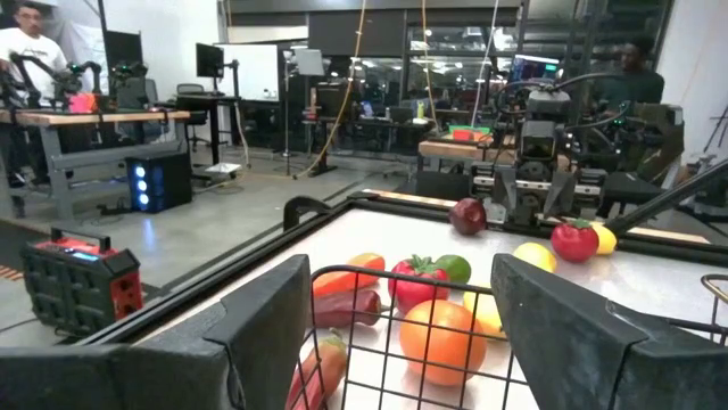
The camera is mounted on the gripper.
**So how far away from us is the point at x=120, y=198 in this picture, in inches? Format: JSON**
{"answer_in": 125.3}

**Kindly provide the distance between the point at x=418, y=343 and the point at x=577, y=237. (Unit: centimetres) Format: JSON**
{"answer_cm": 40.3}

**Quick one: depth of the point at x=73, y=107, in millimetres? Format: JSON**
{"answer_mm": 2858}

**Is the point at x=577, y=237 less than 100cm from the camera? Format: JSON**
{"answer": true}

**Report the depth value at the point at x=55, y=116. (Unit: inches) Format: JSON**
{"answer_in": 99.7}

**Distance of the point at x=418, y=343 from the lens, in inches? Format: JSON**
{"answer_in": 12.2}

